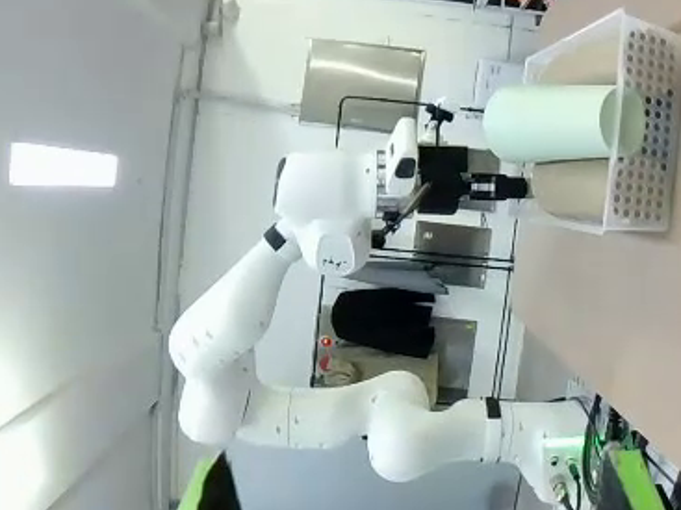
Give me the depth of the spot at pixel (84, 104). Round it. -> 290cm
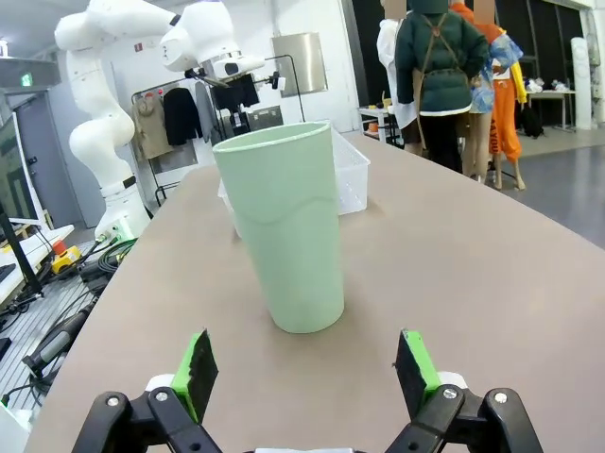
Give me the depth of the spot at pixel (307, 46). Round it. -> 363cm
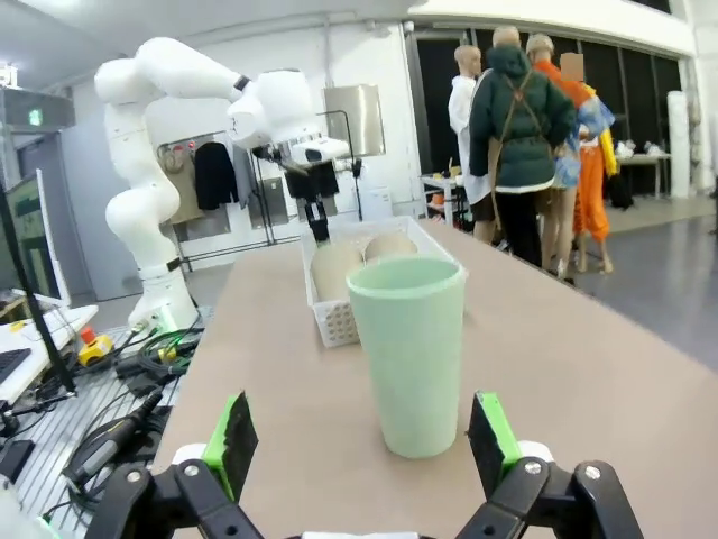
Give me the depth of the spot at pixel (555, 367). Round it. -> 41cm
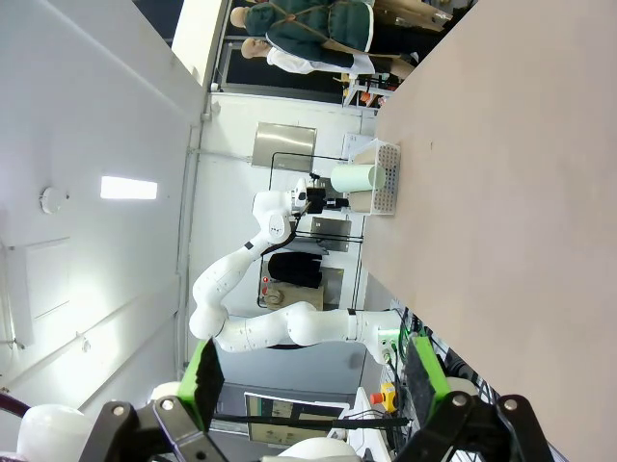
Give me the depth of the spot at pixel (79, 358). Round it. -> 202cm
